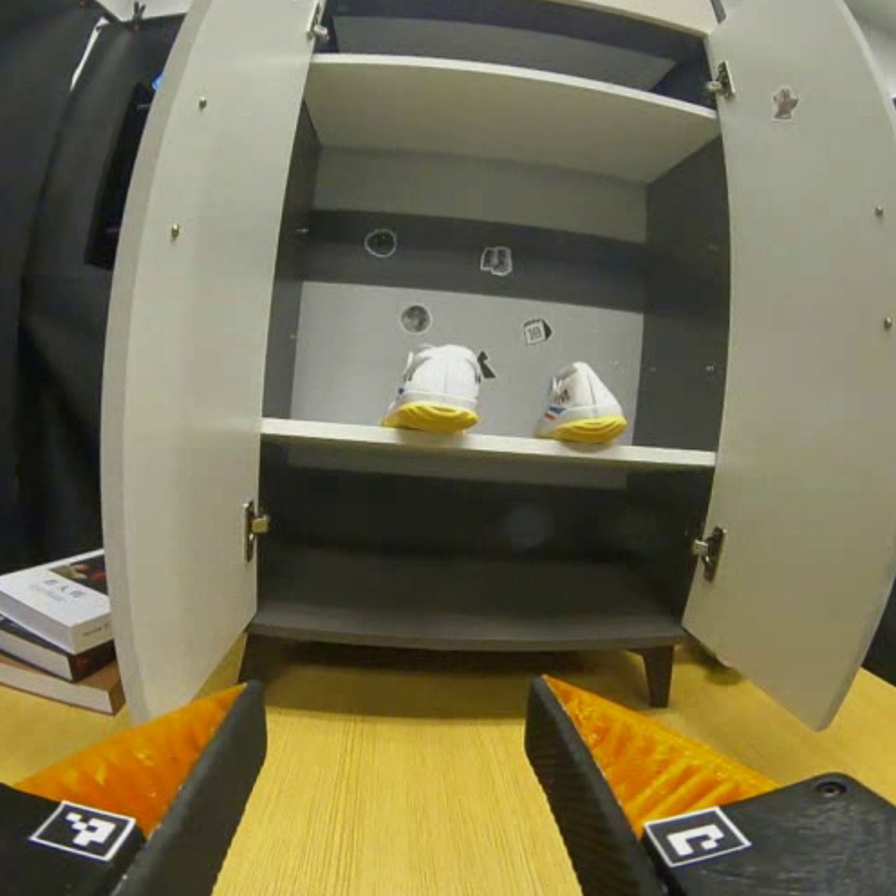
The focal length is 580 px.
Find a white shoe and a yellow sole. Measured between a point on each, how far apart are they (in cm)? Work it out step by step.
White shoe: pixel (580, 418), depth ≈ 46.9 cm
Yellow sole: pixel (429, 418), depth ≈ 44.8 cm
Gap across the image ≈ 12.7 cm
Depth gap = 46.9 − 44.8 = 2.1 cm
Distance = √(gap across the image² + depth gap²) = √(12.7² + 2.1²) = 12.9 cm
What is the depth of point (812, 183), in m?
0.341
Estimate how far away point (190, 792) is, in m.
0.084
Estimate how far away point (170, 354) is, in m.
0.295
